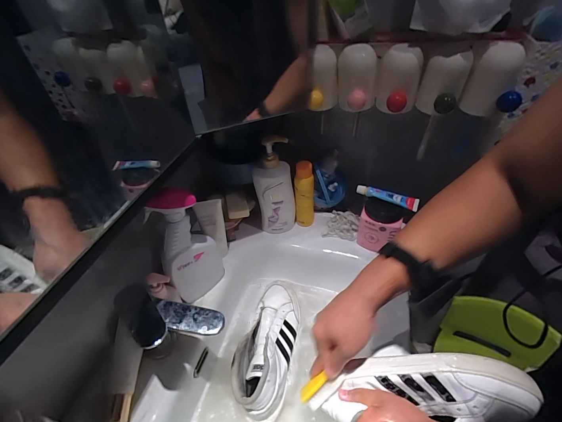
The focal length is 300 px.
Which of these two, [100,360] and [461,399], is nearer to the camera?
[461,399]

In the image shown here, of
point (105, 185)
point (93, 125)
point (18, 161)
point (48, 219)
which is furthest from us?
point (105, 185)

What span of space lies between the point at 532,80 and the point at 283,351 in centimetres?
66.0

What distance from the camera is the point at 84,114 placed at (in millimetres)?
857

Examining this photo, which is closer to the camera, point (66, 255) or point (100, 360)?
point (100, 360)

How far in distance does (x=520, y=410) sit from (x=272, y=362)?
14.01 inches

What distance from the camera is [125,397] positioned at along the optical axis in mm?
465

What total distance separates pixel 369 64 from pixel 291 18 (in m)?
0.541

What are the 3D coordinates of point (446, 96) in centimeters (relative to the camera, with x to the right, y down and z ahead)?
(27.9, -19.2, 49.9)

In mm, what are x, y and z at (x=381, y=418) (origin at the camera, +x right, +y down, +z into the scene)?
(128, 265, 378)

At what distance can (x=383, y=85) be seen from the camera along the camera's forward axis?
0.526m

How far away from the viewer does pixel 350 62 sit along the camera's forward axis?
1.757 feet

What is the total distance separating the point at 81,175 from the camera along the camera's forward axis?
1.077 meters

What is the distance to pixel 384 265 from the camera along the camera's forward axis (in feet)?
1.283

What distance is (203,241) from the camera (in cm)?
56.0

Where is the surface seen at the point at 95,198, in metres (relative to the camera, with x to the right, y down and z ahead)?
(-0.725, -0.047, 1.157)

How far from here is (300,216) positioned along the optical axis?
716 mm

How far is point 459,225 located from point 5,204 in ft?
2.780

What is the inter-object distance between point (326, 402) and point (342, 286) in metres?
0.300

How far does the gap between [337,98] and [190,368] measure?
0.579 meters

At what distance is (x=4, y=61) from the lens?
0.754 m

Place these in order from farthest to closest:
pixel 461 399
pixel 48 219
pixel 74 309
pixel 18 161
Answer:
1. pixel 18 161
2. pixel 48 219
3. pixel 74 309
4. pixel 461 399

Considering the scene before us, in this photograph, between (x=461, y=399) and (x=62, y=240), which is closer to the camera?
(x=461, y=399)
